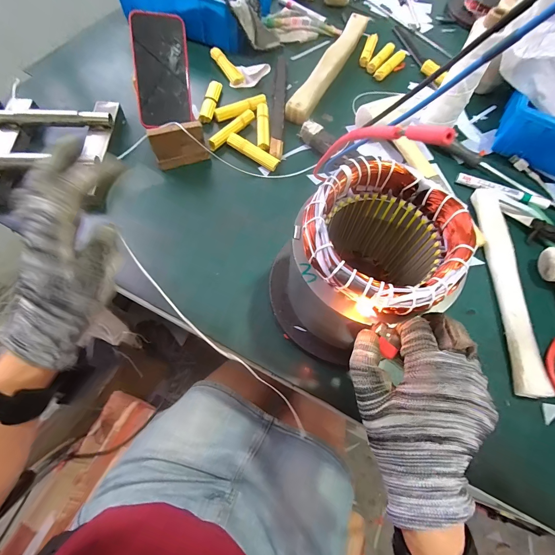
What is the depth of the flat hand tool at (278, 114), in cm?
54.5
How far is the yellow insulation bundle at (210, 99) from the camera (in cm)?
53.8
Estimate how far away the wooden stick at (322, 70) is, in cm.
58.9
